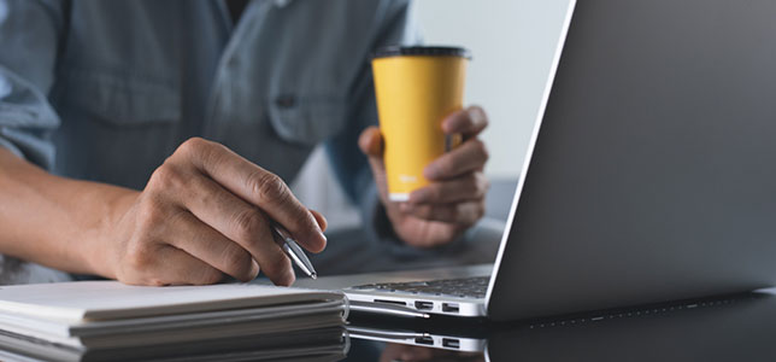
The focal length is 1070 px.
hmm, the black cup lid or the yellow coffee cup, which one is actually larger

The yellow coffee cup.

What's the distance from my viewpoint to the black cup lid?

97.8 cm.

Please check if the yellow coffee cup's width goes beyond 10 cm. (yes/no)

No.

Do you know how wide the pen at column 294, row 251 is?

1.0 cm.

